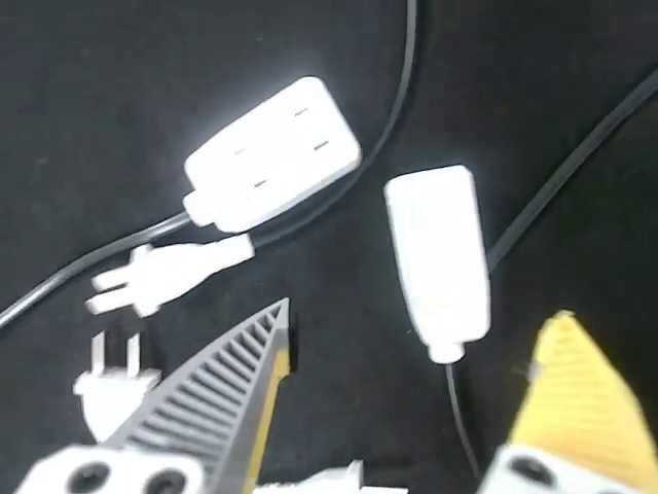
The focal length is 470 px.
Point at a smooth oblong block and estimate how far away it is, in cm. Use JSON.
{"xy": [437, 252], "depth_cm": 13.6}
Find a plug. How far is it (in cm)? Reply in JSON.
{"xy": [170, 273], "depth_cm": 15.2}
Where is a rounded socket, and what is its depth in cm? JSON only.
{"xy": [272, 154], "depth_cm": 14.0}
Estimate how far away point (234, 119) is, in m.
0.161
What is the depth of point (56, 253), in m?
0.166
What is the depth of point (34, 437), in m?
0.168
